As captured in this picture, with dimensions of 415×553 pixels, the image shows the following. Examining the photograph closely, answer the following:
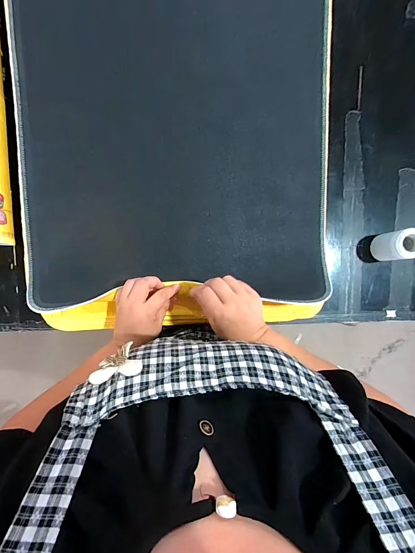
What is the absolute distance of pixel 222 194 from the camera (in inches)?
20.25

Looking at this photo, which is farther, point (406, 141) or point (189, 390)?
point (406, 141)

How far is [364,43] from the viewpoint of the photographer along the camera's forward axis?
22.95 inches

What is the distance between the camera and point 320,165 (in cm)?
51.1

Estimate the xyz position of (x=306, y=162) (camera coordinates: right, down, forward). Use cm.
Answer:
(15.5, -18.1, 50.9)

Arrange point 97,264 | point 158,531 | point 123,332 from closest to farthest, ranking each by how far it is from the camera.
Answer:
point 158,531 → point 123,332 → point 97,264

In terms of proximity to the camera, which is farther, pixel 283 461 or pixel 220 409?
pixel 220 409

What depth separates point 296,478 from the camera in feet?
0.62

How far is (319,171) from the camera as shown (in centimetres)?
51.1

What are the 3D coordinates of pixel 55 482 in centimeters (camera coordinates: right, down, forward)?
(-10.2, 13.7, 16.4)

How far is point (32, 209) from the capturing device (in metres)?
0.45

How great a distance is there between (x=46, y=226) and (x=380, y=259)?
1.921 feet

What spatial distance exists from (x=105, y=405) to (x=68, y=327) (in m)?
0.30

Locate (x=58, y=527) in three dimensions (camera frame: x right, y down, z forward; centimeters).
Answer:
(-8.9, 14.9, 14.4)

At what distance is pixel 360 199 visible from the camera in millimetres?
573

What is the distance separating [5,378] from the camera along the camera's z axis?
4.582 feet

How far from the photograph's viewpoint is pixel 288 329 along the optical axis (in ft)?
4.66

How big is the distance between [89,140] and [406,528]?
59.2 cm

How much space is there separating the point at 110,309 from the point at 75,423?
0.28m

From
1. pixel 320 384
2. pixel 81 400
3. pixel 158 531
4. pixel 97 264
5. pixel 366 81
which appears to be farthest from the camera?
pixel 366 81

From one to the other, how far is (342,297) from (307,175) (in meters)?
0.23

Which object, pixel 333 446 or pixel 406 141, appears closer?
pixel 333 446

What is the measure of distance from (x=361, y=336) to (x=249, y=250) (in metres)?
1.19
